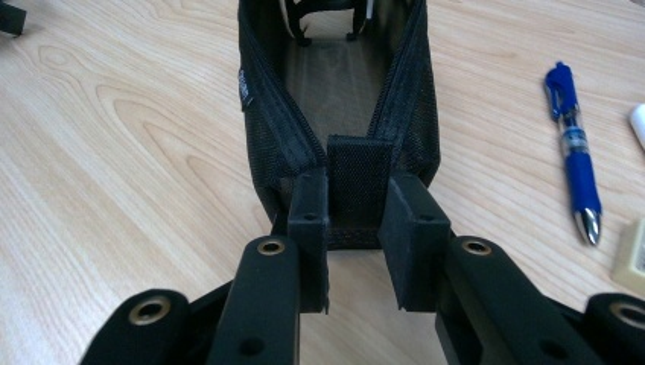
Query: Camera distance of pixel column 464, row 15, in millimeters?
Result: Estimated at 296 mm.
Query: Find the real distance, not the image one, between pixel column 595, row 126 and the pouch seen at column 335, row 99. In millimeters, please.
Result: About 166 mm, straight-line.
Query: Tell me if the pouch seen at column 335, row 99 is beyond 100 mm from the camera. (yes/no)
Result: Yes
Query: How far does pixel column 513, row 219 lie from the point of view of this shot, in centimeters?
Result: Estimated at 16.7 cm.
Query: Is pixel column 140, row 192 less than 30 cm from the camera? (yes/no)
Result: Yes
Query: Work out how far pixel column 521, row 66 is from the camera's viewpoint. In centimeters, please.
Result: Somewhere near 24.6 cm.
